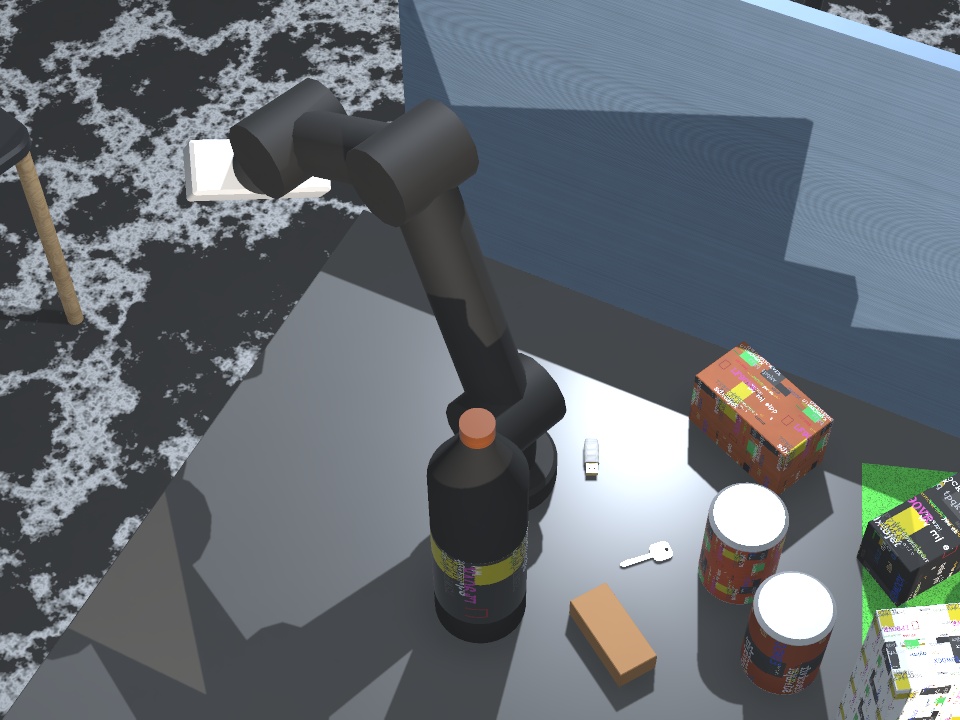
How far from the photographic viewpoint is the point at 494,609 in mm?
1573

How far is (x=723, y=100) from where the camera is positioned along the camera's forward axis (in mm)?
1729

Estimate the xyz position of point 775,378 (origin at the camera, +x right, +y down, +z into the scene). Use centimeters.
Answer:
(29.4, 1.8, 170.6)

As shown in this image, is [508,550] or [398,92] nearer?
[508,550]

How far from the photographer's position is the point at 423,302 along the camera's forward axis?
6.118 ft

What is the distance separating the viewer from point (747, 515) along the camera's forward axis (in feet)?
5.175

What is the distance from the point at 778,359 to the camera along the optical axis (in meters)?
2.006

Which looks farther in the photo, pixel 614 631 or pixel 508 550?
pixel 614 631

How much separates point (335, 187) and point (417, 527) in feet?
5.213

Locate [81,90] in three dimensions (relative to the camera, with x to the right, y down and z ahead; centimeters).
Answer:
(-78.0, -52.7, 335.1)

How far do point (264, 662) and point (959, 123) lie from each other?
2.716 feet

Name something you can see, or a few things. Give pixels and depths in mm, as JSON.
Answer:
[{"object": "block", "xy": [612, 634], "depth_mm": 1600}, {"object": "box", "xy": [759, 418], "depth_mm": 1678}]

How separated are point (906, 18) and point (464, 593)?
2277mm

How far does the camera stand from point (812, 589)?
5.026 ft

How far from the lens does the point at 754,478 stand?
1.727 m

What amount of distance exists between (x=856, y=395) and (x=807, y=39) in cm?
52.2

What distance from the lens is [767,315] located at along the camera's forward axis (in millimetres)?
1954
